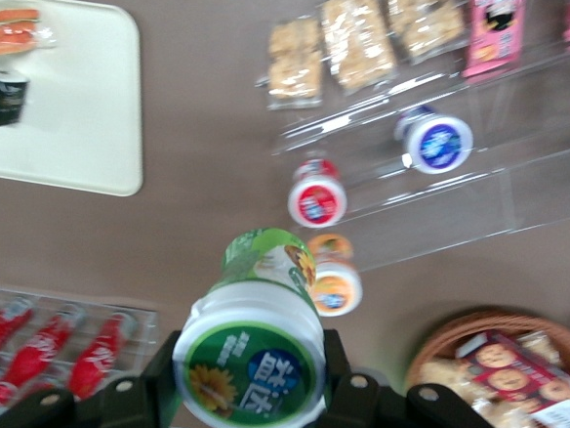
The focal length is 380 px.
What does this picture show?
It shows a gripper's view of a tabletop with packaged snacks, colourful plastic containers and red bottles arranged around trays and a basket.
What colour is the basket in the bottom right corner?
The basket is brown.
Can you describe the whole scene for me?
A black gripper holds a white and green container above a brownish-grey surface, with three similar smaller-looking containers beyond it. Around them are a clear plastic rack, packaged snacks, a white tray at the upper left and red bottles in a clear holder at the lower left. A woven basket of packaged snacks sits at the lower right.
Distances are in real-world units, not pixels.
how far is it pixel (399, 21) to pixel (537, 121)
23.5 centimetres.
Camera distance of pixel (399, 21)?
43.4 centimetres.
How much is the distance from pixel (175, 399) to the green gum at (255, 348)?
3.3 centimetres.
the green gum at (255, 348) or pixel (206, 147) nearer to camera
The green gum at (255, 348).
